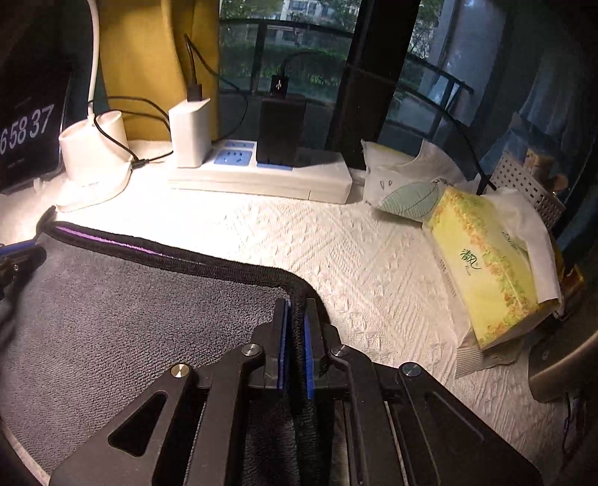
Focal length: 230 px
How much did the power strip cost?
The photo can't tell me what the power strip cost.

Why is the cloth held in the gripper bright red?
The cloth in the gripper isn't red; it's grey with a black edge.

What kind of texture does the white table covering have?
It has a raised, embossed-looking pattern.

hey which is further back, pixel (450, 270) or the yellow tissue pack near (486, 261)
Pixel (450, 270).

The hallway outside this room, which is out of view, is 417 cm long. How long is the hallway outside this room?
417 cm

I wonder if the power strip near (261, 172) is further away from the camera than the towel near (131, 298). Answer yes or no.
Yes.

